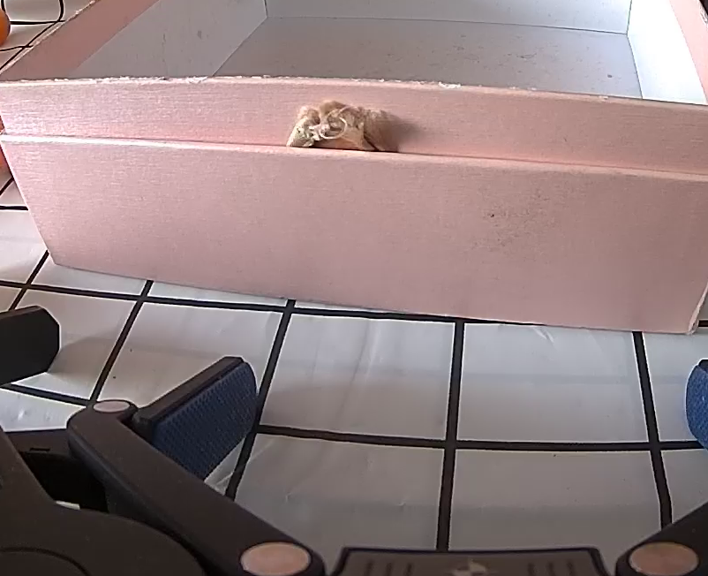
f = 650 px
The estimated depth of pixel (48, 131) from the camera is 0.164 metres.
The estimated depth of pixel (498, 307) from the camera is 0.166 metres.
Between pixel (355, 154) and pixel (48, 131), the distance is 0.089 metres.
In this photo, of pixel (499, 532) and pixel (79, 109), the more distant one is pixel (79, 109).
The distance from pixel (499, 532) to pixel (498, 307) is 0.060 metres.
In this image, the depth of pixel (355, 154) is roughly 0.143 metres.
